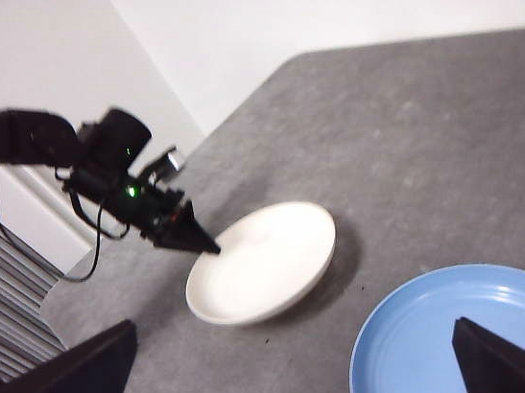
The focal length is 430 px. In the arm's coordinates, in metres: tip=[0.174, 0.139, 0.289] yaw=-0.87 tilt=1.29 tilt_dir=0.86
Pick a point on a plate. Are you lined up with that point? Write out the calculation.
Plate: at (263, 260)
Spot straight below the gripper: below the picture
Error right in the picture ≈ -0.167 m
Error up in the picture ≈ 0.326 m
Picture right, in the arm's axes = (cos(yaw), sin(yaw)) = (cos(-0.87), sin(-0.87)) = (0.645, -0.764)
Picture up, in the arm's axes = (-sin(yaw), cos(yaw)) = (0.764, 0.645)
Move = error right * picture right + error up * picture up = -0.167 * (0.645, -0.764) + 0.326 * (0.764, 0.645) = (0.141, 0.338) m
Target = tip + move = (0.174, 0.139) + (0.141, 0.338) = (0.315, 0.477) m
Length of the move = sqrt(0.141^2 + 0.338^2) = 0.366 m
Lined up (within 0.02 m)? 0.366 >= 0.02, so no
